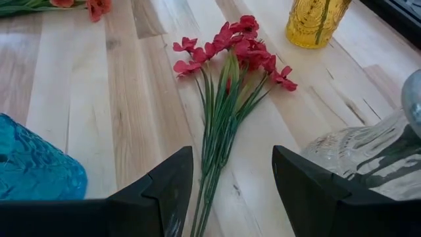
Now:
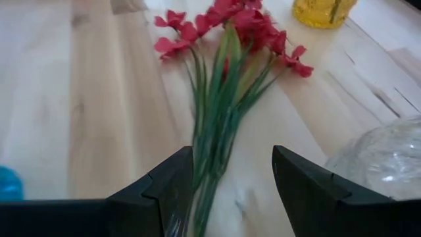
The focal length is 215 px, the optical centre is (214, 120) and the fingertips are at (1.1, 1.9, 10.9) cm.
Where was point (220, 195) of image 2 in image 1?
[223, 180]
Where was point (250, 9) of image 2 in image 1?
[247, 40]
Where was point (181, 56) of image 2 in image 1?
[193, 74]
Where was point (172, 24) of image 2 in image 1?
[186, 48]
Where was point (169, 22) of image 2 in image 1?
[184, 48]
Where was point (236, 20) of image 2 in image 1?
[236, 49]
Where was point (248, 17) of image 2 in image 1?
[245, 47]
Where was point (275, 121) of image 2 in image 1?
[265, 127]
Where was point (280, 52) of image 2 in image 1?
[271, 72]
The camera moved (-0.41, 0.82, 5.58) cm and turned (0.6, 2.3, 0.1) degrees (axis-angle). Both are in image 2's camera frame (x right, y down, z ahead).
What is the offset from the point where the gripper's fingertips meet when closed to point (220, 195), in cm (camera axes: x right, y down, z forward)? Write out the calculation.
In image 1: (223, 180)
Lens distortion: small
With the camera's turn undone = (223, 180) rotated by (-0.6, -2.3, -0.1) degrees = (214, 182)
Disparity in y = 182 - 195 = -13 px
Pixels from centre = 182 - 120 = 62 px
Depth = (focal length * move down - pixels from centre * move ahead) / disparity = (215 * 0.82 - 62 * 5.58) / (-13) = (176.3 - 345.96) / (-13) = -169.66 / (-13) = 13.1 cm
Right of the camera = (x - centre x) * depth / focal length = (220 - 214) * 13.1 / 215 = 0.4 cm
Down from the camera = (y - centre y) * depth / focal length = (195 - 120) * 13.1 / 215 = 4.6 cm
Offset = (right, down, depth) - fingertips = (0.4, 4.6, 13.1) - (1.1, 1.9, 10.9) = (-0.7, 2.7, 2.2) cm
Between the fingers? no
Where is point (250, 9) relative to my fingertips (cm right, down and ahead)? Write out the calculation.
In image 1: (247, 40)
Lens distortion: small
With the camera's turn undone = (247, 40) rotated by (-0.6, -2.3, -0.1) degrees = (238, 43)
Disparity in y = 43 - 9 = 34 px
Pixels from centre = 43 - 120 = -77 px
Depth = (focal length * move down - pixels from centre * move ahead) / disparity = (215 * 0.82 - (-77) * 5.58) / 34 = (176.3 - (-429.66)) / 34 = 605.96 / 34 = 17.8 cm
Right of the camera = (x - centre x) * depth / focal length = (250 - 214) * 17.8 / 215 = 3.0 cm
Down from the camera = (y - centre y) * depth / focal length = (9 - 120) * 17.8 / 215 = -9.2 cm
Offset = (right, down, depth) - fingertips = (3.0, -9.2, 17.8) - (1.1, 1.9, 10.9) = (1.9, -11.1, 6.9) cm
Between the fingers? no
